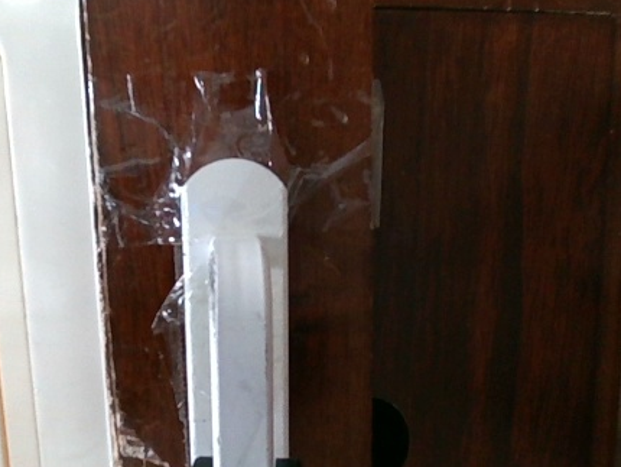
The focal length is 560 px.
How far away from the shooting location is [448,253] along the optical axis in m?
0.212

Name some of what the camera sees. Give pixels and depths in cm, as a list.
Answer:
- long white bar handle [244,318]: 12.8 cm

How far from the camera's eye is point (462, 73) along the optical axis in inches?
8.14

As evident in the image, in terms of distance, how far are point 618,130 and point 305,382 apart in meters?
0.153

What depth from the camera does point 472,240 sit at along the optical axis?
0.213m

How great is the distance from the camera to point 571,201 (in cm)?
21.9

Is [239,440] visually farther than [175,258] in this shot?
No

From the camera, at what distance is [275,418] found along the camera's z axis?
0.137 metres

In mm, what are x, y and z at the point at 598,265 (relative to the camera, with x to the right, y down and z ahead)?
(113, 13, 224)

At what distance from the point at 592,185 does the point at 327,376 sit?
12.9 cm

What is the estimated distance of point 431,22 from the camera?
0.203m

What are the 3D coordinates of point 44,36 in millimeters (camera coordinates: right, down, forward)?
(-92, -67, 193)

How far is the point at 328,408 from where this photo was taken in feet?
0.565

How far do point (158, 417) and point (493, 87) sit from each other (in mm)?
161

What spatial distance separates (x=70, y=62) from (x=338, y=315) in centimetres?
12.7

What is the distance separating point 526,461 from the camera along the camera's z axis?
228 millimetres

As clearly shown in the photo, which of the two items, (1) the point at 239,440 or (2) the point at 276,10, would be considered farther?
(2) the point at 276,10

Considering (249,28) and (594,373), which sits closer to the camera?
(249,28)
